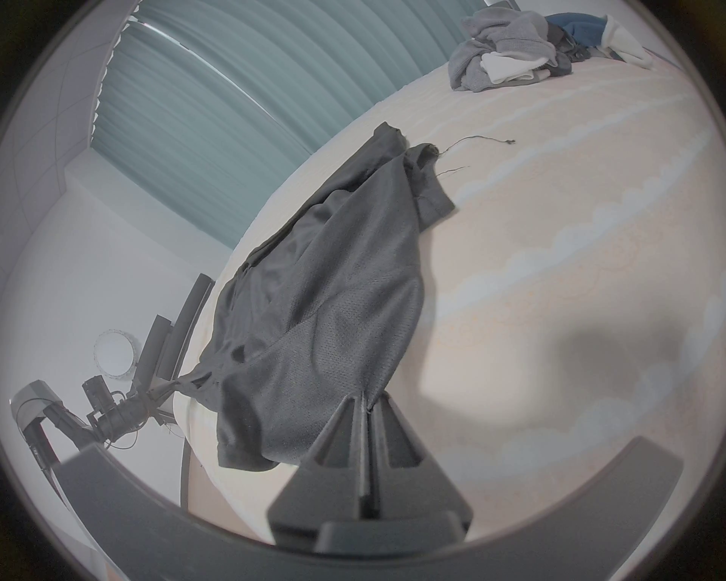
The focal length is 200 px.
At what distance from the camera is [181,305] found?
1.74 metres

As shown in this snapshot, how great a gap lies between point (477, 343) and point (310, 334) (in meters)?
0.10

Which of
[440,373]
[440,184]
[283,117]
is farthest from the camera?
[283,117]

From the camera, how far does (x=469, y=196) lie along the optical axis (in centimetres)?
11.8

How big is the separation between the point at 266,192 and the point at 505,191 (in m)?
2.00

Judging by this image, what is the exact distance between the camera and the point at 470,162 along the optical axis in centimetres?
13.1

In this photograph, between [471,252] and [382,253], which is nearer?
[471,252]

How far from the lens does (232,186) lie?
1523 mm

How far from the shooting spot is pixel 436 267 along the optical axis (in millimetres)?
109

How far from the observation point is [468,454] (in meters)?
0.06

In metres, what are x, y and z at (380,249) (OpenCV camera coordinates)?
(0.012, -0.026, 0.121)

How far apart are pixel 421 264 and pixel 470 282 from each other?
0.03 m

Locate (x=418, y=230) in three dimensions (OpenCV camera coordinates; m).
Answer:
(0.036, -0.039, 0.120)

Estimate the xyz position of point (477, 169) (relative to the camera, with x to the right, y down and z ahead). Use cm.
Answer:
(8.9, -9.4, 12.4)

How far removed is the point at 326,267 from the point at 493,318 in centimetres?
10.9

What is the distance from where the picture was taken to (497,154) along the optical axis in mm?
117

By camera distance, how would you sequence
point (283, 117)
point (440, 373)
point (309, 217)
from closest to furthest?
point (440, 373)
point (309, 217)
point (283, 117)

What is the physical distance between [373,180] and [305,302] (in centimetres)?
10.8

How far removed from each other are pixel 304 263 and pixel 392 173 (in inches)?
3.77

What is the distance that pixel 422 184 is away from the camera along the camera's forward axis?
0.15m

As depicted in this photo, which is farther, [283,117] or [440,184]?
[283,117]

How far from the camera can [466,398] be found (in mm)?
69

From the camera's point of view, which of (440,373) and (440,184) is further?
(440,184)
